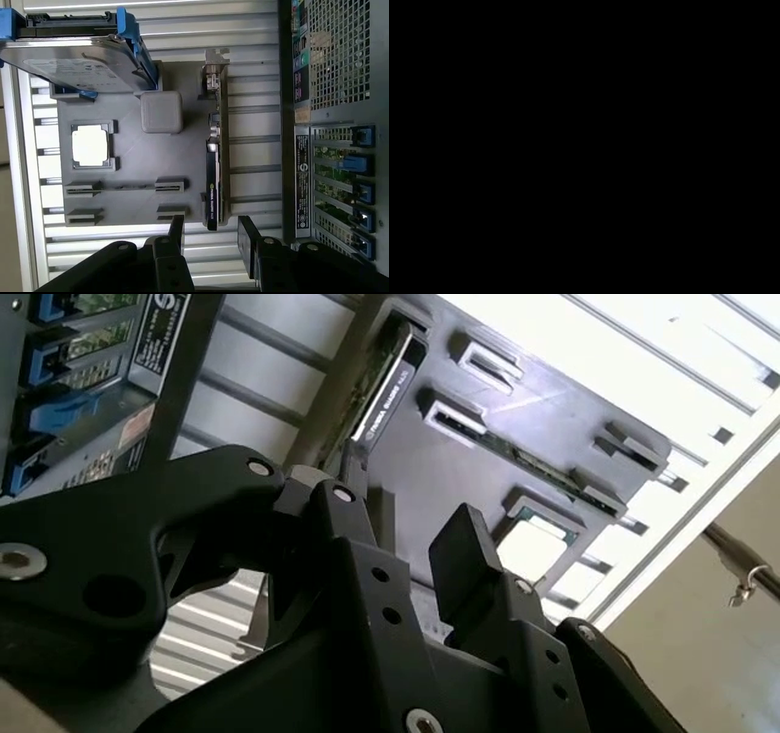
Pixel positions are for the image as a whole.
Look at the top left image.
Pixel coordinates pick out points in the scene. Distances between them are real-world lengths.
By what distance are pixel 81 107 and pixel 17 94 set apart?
0.089 m

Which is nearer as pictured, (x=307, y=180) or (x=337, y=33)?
(x=337, y=33)

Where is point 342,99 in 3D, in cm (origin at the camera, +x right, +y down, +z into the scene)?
(12.4, -4.1, 20.0)

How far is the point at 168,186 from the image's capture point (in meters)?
0.291

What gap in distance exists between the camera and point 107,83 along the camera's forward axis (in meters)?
0.253

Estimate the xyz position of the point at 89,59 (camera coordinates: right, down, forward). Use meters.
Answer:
(-0.080, -0.068, 0.181)

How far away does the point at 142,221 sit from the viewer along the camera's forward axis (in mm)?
314

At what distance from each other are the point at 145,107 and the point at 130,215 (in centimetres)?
19.2

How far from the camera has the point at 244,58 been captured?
0.308 meters

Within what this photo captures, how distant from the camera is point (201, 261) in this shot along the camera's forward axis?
1.069 feet

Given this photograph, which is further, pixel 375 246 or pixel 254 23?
pixel 254 23

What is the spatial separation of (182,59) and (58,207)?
0.253 m

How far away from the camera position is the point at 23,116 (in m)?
0.309

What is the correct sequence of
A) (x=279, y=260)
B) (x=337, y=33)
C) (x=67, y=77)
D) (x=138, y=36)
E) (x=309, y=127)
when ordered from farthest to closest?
(x=309, y=127) > (x=67, y=77) > (x=337, y=33) > (x=138, y=36) > (x=279, y=260)

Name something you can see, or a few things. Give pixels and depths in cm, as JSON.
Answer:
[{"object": "gpu", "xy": [214, 165], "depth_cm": 23.6}, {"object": "matte grey tray", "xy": [140, 158], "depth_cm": 30.7}]

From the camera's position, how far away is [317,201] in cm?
28.4

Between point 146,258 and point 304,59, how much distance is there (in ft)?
0.846

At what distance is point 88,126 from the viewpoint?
29.1cm
